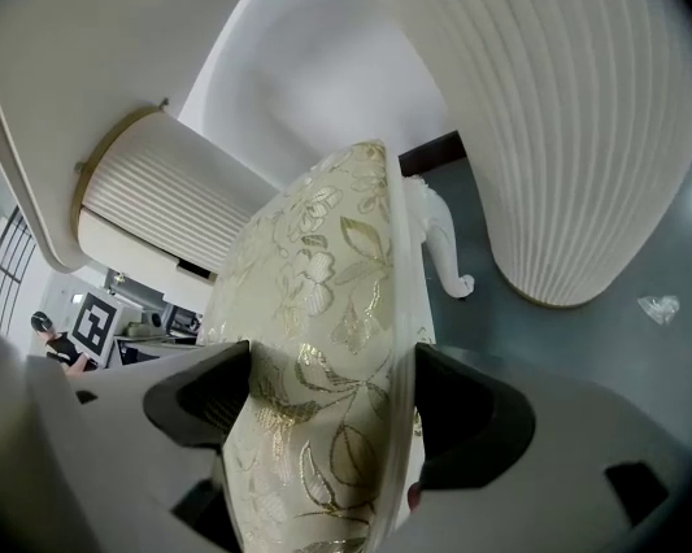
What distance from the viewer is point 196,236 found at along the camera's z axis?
1.078 ft

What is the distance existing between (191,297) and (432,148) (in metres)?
0.743

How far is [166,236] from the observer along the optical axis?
0.289 m

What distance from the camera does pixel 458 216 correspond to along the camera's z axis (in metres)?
0.464

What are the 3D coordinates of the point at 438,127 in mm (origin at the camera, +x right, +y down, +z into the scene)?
(260, -391, 422)

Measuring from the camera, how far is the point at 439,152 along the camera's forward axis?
0.491m

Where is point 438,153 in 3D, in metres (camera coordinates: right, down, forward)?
(0.283, -0.355, 0.495)

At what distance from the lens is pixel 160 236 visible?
0.921 ft

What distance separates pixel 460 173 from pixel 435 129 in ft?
0.474

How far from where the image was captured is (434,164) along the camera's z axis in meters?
0.532

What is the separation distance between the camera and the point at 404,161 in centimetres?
54.8

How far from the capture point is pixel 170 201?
28.1 centimetres

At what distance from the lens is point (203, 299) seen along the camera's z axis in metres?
0.375

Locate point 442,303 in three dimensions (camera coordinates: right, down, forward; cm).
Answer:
(22.0, 6.4, 43.6)
